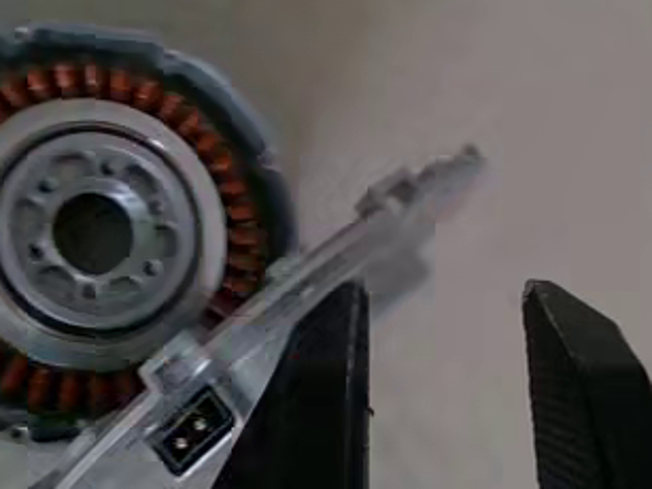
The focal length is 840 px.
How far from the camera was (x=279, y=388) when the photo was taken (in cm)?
7.9

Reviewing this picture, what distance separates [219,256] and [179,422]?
0.183 feet

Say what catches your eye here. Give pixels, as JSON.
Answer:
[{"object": "motor housing", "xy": [75, 239]}]

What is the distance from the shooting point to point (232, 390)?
0.132 meters

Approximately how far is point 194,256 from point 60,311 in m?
0.031

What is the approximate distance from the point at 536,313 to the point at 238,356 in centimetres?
4.7

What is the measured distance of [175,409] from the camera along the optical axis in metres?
0.139

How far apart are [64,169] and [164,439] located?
0.223 ft

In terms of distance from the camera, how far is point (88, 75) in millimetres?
188

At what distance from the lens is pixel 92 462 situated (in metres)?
0.143

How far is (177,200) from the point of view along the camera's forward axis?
0.191 metres

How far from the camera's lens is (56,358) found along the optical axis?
18.3 centimetres

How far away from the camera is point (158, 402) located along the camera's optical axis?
13.6 cm

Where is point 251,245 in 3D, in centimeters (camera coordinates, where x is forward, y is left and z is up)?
(19.7, 1.7, 0.0)

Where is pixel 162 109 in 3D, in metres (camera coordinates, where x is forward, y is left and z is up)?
(0.193, 0.038, 0.031)
